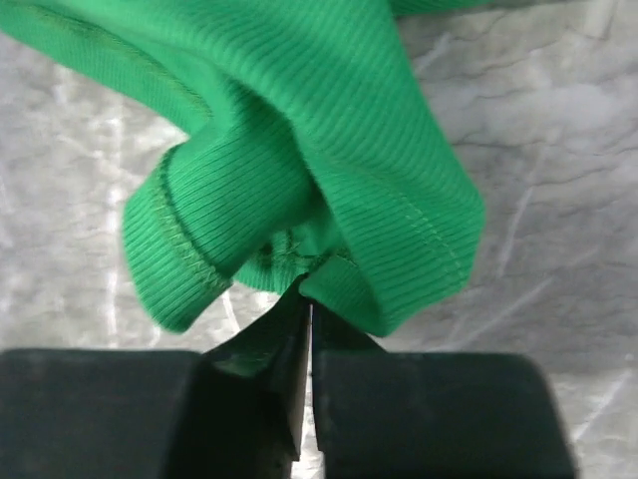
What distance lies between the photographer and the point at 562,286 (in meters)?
0.123

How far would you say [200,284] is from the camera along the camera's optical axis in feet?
0.315

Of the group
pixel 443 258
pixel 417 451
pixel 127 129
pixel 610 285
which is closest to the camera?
pixel 417 451

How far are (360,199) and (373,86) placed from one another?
0.025 m

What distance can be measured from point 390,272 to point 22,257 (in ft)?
0.706

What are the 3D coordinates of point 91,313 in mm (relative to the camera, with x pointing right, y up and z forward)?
(-126, -41, 209)

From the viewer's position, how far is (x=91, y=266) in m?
0.195

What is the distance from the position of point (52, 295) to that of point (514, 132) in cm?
23.8

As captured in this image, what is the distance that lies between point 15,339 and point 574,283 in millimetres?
303

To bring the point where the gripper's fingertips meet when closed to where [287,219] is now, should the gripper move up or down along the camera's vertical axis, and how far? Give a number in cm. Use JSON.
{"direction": "up", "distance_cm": 2.4}

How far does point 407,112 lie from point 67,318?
0.222 m

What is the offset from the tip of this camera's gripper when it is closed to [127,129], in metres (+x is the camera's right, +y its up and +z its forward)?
(-0.075, 0.062, 0.008)

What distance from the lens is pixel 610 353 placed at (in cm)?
12.6

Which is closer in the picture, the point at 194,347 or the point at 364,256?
the point at 364,256

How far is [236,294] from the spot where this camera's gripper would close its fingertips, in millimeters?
40

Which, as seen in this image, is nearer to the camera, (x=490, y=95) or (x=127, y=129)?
(x=490, y=95)

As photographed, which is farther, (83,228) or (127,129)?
(83,228)

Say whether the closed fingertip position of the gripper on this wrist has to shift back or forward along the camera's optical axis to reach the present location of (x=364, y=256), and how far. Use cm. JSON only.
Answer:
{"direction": "back", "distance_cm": 5.4}

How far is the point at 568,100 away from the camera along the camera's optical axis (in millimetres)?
105

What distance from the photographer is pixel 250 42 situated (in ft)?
0.263

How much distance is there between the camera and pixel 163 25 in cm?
8.3

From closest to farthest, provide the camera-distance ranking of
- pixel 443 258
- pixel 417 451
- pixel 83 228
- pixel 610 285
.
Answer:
1. pixel 417 451
2. pixel 443 258
3. pixel 610 285
4. pixel 83 228

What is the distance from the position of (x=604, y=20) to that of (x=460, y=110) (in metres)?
0.039

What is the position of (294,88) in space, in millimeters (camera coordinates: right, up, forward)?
(-7, 30, 79)

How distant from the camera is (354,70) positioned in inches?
3.27

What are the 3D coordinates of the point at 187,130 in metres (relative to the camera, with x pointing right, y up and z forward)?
(-0.049, 0.038, 0.137)

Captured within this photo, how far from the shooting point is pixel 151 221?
95 millimetres
